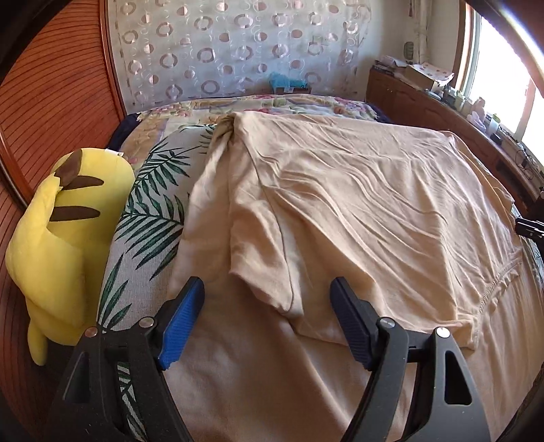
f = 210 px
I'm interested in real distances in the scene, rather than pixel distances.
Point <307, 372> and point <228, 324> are 5 cm apart.
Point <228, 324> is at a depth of 11 cm.
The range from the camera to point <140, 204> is 17 cm.
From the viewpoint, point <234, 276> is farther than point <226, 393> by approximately 4 cm.
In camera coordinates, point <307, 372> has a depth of 9 cm.
